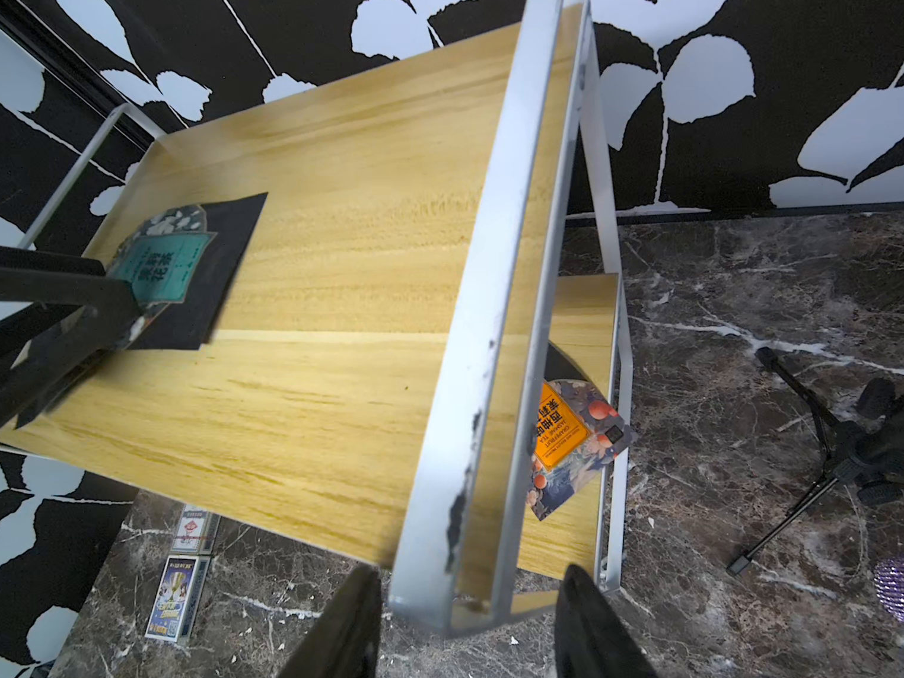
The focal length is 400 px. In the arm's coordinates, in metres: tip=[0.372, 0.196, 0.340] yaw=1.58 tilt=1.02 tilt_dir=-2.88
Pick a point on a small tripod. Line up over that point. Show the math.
Small tripod: pixel (864, 457)
Spot straight below the gripper: (464, 579)
Error right in the picture ≈ 0.191 m
Error up in the picture ≈ 0.073 m
Picture right, in the arm's axes = (cos(yaw), sin(yaw)) = (cos(1.58), sin(1.58)) = (-0.009, 1.000)
Picture up, in the arm's axes = (-sin(yaw), cos(yaw)) = (-1.000, -0.009)
Move = error right × picture right + error up × picture up = 0.191 × (-0.009, 1.000) + 0.073 × (-1.000, -0.009) = (-0.075, 0.190) m
Goal = tip + move = (0.372, 0.196) + (-0.075, 0.190) = (0.297, 0.386) m
Distance to move = √((-0.075)² + 0.190²) = 0.204 m
Lined up already (within 0.02 m)? 0.204 ≥ 0.02, so no
